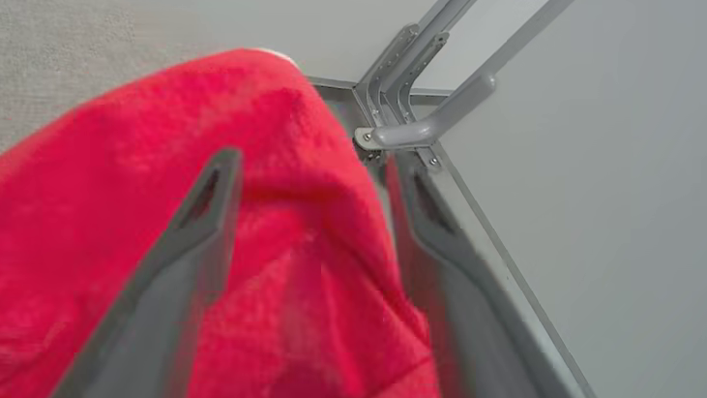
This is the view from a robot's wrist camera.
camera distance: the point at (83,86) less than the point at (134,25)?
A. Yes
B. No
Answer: A
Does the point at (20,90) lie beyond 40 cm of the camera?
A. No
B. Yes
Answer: A
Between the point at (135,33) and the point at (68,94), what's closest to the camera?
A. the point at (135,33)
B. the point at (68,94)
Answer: B
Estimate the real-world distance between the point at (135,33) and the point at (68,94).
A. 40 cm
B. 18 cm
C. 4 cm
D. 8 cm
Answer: D
